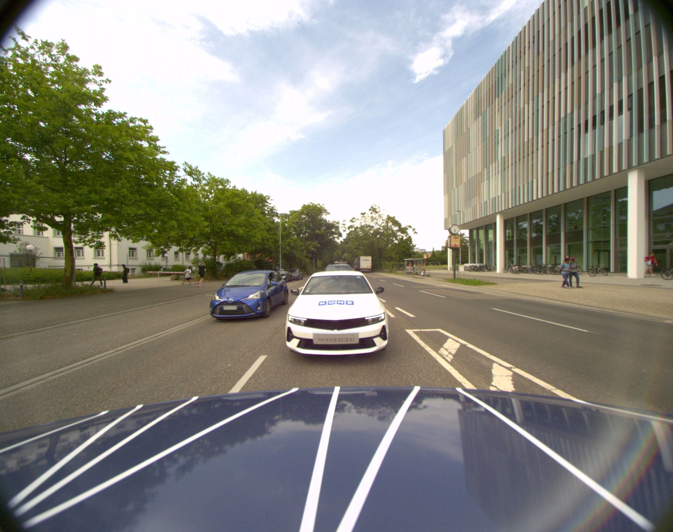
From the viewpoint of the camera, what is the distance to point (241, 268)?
105 ft

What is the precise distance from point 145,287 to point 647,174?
39.0 metres

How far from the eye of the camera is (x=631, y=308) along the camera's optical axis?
8.66m

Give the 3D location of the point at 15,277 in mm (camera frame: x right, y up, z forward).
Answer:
(-26893, -767, 19741)

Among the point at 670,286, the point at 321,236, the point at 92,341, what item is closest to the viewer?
the point at 92,341

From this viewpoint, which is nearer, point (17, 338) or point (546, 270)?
point (17, 338)

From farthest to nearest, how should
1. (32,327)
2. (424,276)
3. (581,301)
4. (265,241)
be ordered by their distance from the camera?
1. (265,241)
2. (424,276)
3. (581,301)
4. (32,327)

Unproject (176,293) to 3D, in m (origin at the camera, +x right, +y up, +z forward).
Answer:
(-9.99, -1.53, 14.64)

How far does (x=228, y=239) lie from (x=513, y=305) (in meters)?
22.9

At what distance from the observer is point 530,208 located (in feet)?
96.6

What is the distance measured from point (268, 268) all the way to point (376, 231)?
27937mm

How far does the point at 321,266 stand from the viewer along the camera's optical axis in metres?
71.3

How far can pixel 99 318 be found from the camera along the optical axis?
7.94m

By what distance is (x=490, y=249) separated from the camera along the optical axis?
46370 millimetres

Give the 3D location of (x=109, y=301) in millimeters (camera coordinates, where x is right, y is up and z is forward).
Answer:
(-10946, -1576, 11334)

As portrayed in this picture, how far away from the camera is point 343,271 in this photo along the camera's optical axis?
13402 mm

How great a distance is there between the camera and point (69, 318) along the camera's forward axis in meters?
7.85

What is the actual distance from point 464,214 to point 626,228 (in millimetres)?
22704

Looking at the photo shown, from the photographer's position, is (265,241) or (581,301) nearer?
(581,301)

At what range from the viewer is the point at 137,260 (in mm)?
33230

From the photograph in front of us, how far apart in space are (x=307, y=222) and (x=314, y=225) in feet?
8.38

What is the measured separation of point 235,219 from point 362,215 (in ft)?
127

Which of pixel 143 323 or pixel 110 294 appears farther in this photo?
pixel 110 294
